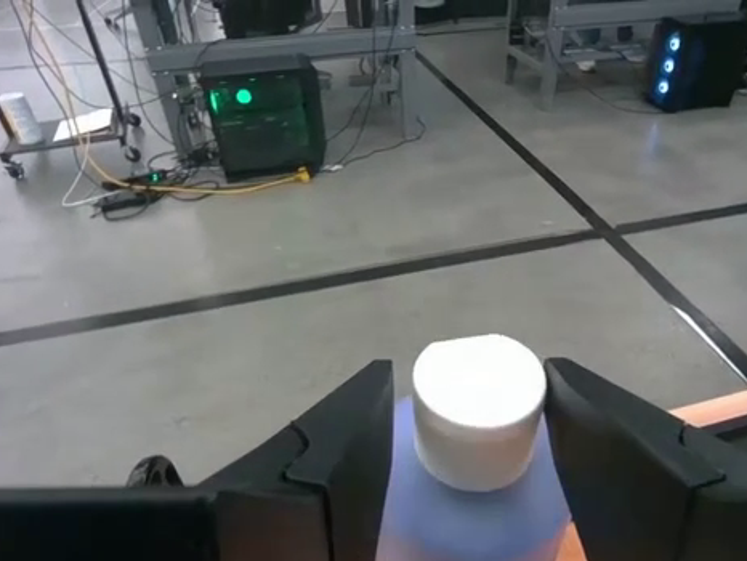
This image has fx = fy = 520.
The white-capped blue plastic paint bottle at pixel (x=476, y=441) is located 1.9 centimetres from the end effector's fingertips.
